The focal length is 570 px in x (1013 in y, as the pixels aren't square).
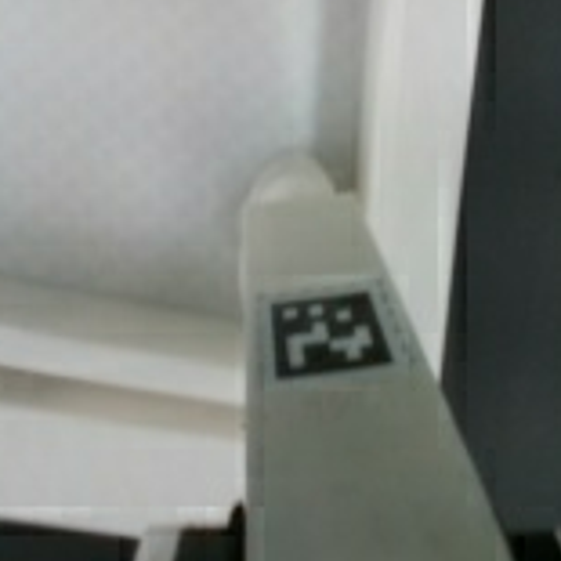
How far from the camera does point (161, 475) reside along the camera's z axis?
0.176 meters

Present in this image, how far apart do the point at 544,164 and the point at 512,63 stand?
24 mm

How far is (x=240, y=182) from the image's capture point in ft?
0.622

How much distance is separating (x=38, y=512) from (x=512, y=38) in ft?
0.563

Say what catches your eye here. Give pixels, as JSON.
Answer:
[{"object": "tag", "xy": [327, 331]}, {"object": "post", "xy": [352, 468]}]

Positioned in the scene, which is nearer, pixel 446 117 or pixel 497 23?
pixel 446 117

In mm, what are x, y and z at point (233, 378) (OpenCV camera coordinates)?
(-14, 17, 174)

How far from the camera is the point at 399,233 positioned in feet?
0.549

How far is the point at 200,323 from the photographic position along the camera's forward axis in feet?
0.626

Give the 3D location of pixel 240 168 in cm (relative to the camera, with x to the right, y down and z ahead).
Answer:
(-1.3, -2.1, 18.9)

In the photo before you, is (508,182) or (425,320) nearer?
(425,320)

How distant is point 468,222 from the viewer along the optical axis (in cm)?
19.6

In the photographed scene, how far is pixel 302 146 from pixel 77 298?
78mm

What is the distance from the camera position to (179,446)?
0.572 ft

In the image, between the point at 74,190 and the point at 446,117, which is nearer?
the point at 446,117

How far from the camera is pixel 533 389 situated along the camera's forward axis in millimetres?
206

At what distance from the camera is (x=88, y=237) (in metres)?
0.191
